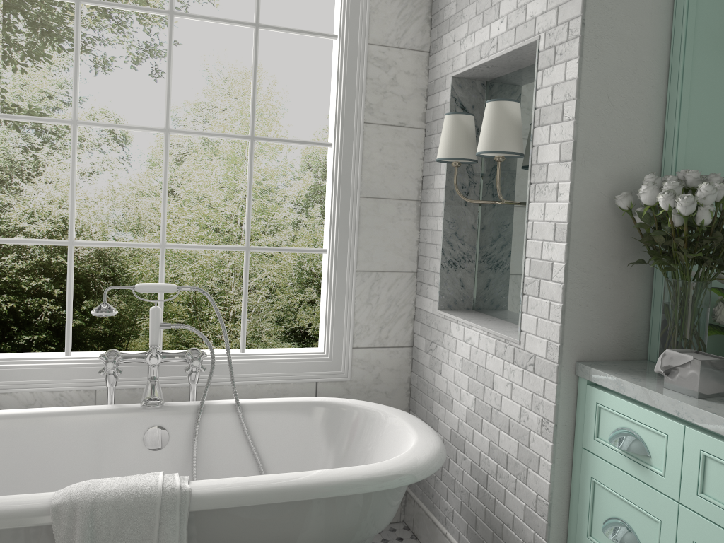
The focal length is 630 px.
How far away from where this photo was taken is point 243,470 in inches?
105

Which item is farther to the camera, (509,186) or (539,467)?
(509,186)

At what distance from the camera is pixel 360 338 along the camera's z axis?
314cm

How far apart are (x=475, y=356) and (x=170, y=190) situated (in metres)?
5.92

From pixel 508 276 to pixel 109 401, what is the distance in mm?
1773

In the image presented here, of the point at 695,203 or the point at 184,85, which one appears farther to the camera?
the point at 184,85

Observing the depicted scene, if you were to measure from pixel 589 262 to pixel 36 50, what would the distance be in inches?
280

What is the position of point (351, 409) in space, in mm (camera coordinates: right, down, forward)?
(-45, 721, 2757)

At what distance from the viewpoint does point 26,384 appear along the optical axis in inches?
105

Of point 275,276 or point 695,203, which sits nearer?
point 695,203

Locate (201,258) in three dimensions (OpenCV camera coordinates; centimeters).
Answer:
(-201, 17, 784)

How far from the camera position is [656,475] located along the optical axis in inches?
69.0

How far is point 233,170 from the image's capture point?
789 centimetres

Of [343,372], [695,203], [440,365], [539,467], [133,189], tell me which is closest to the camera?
[695,203]

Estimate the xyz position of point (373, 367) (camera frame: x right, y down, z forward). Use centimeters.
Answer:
(6, 62, 317)

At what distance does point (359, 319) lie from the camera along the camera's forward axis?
3.13 metres

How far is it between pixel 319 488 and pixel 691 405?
3.60ft

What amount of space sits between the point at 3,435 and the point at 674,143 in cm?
266

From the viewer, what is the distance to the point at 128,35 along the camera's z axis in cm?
742

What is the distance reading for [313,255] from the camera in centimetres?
828

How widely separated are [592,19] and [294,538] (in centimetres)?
193

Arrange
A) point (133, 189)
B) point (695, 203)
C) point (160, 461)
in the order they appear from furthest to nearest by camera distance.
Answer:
point (133, 189), point (160, 461), point (695, 203)

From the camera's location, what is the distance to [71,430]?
2.47 m
